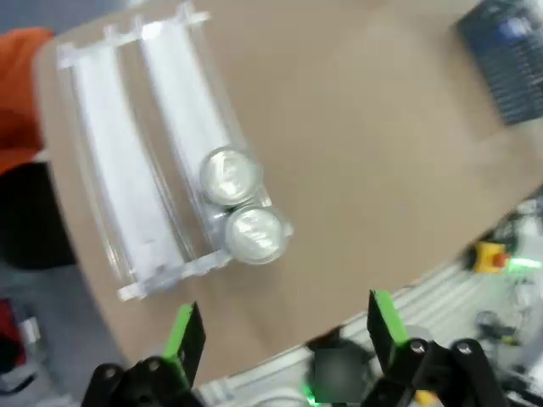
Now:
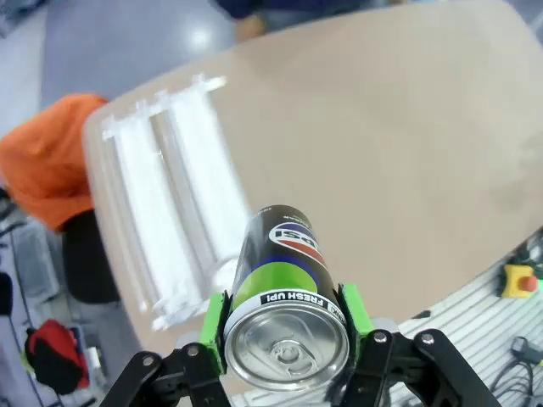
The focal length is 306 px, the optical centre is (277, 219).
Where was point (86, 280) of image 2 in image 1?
[21, 245]
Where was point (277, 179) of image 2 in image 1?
[274, 126]
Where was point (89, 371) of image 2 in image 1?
[26, 346]
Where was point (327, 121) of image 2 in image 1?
[329, 72]
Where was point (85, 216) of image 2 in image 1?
[24, 170]
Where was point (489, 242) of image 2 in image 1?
[473, 215]
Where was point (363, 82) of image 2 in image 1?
[365, 40]
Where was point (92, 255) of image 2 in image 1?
[27, 216]
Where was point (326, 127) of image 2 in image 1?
[327, 78]
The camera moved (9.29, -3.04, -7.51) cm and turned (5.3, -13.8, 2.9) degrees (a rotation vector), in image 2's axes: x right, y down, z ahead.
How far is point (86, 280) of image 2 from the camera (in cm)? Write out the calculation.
In image 1: (21, 245)
Lens distortion: too large to triangulate
Estimated depth ≈ 96.8 cm
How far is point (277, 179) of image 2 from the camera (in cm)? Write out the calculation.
In image 1: (274, 126)
Lens distortion: small
With the camera's turn undone = (274, 126) rotated by (-5.3, 13.8, -2.9) degrees = (344, 153)
Shift in x = 344 − 277 = 67 px
Pixels from centre = 344 − 277 = 67 px
Depth = (focal length × move right − pixels from centre × move ahead) ÷ shift = (306 × 9.29 − 67 × (-7.51)) ÷ 67 = (2842.74 − (-503.17)) ÷ 67 = 3345.91 ÷ 67 = 49.9 cm
